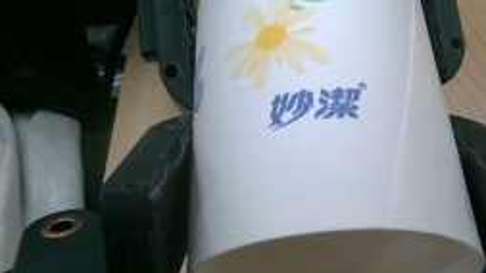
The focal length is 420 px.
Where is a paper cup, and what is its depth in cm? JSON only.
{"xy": [335, 237], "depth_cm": 6.2}
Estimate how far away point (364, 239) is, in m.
0.063
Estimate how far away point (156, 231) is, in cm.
6.7
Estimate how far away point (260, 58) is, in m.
0.077
